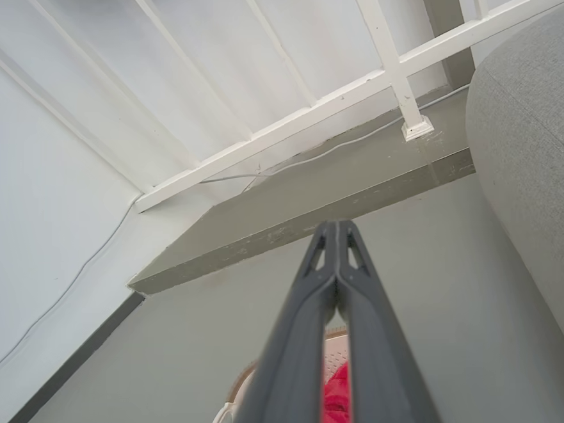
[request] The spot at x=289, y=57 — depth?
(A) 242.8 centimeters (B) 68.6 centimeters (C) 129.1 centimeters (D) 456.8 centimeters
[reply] B
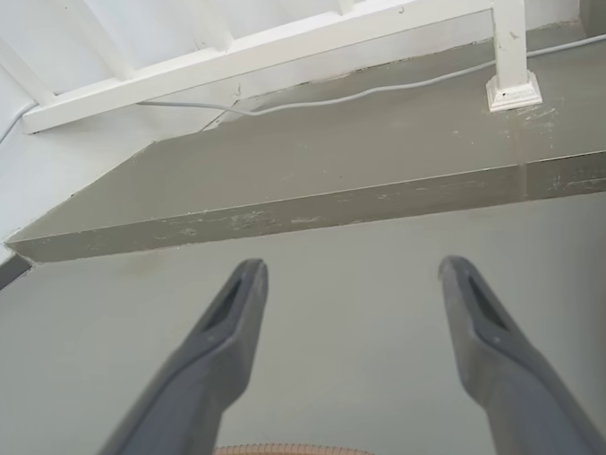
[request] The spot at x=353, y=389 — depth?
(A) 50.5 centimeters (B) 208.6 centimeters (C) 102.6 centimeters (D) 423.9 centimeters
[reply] A
